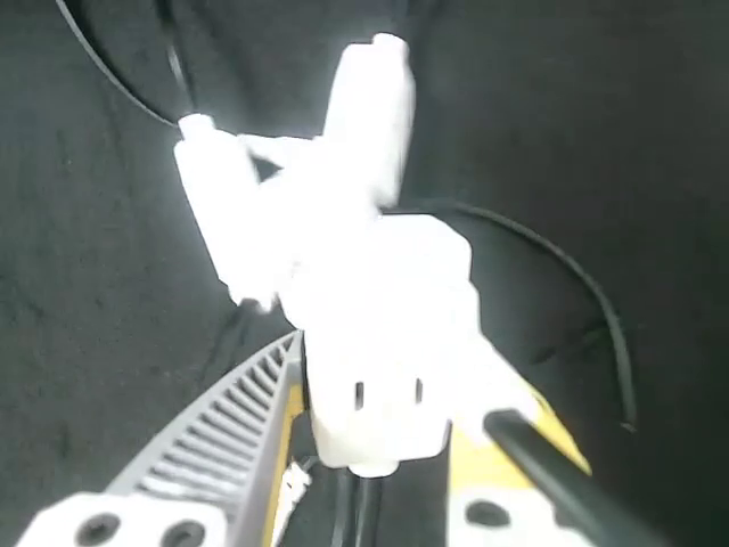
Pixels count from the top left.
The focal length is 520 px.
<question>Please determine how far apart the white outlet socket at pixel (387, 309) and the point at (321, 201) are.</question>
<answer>Approximately 0.062 metres.</answer>
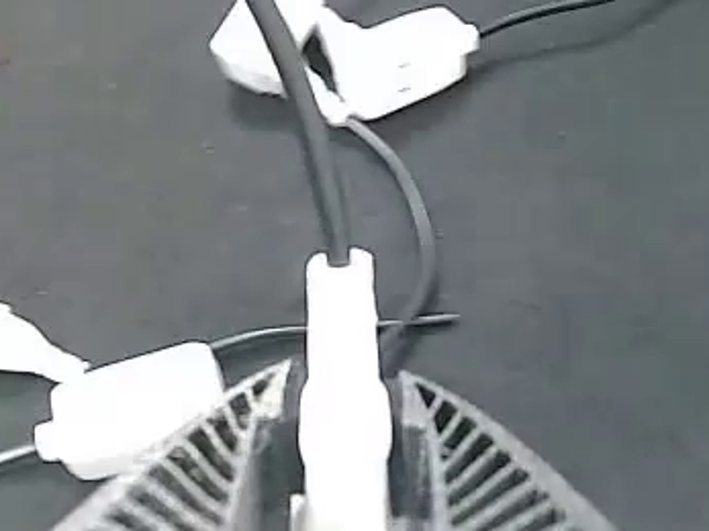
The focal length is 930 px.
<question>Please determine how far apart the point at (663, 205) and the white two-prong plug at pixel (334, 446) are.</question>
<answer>Approximately 0.239 metres.</answer>
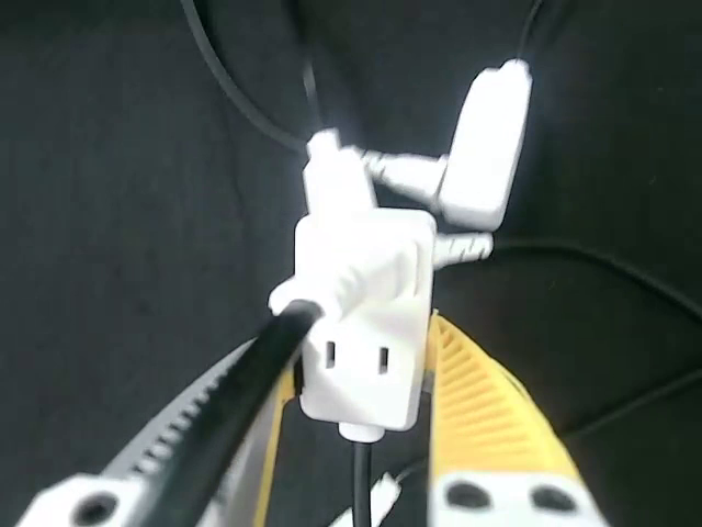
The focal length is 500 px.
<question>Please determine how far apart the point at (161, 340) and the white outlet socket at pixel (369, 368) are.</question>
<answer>Approximately 0.124 metres.</answer>
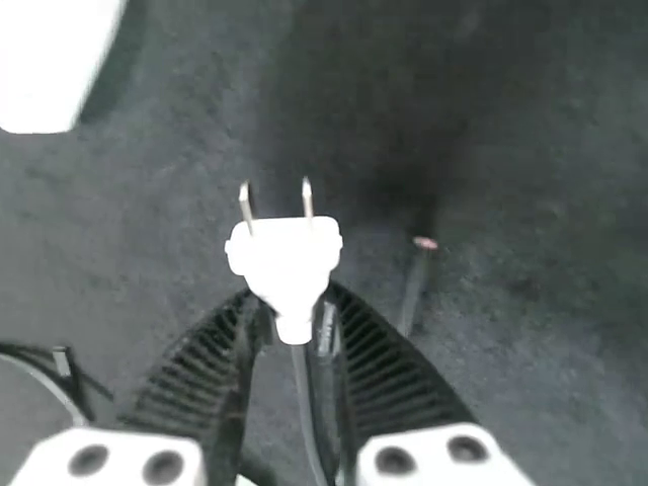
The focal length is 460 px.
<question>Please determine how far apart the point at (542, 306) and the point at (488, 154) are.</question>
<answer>Approximately 0.049 metres.</answer>
